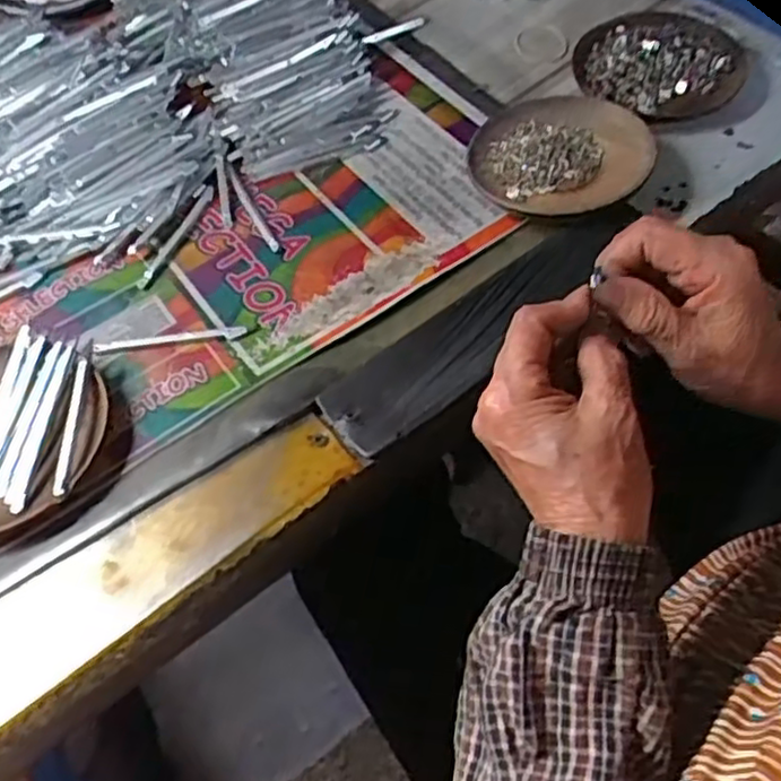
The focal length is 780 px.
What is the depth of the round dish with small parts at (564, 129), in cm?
50.3
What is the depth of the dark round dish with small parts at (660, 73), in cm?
54.6
